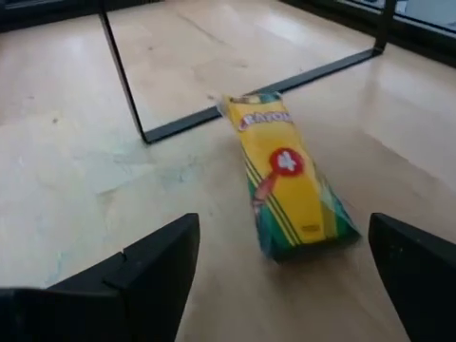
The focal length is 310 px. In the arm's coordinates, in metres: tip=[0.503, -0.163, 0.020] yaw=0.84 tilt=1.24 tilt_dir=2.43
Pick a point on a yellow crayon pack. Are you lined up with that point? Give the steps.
Yellow crayon pack: pixel (286, 176)
Spot straight below the gripper: (283, 224)
Offset right in the image ~ 0.002 m
Offset up in the image ~ 0.019 m
Image right, in the arm's axes = (cos(yaw), sin(yaw)) = (cos(0.84), sin(0.84)) = (0.667, 0.745)
Image up, in the arm's axes = (-sin(yaw), cos(yaw)) = (-0.745, 0.667)
Move = offset right * image right + offset up * image up = 0.002 * (0.667, 0.745) + 0.019 * (-0.745, 0.667) = (-0.013, 0.014) m
Goal = tip + move = (0.503, -0.163) + (-0.013, 0.014) = (0.490, -0.149) m
Distance to move = sqrt((-0.013)**2 + 0.014**2) = 0.019 m
Lined up (within 0.02 m)? 0.019 < 0.02, so yes
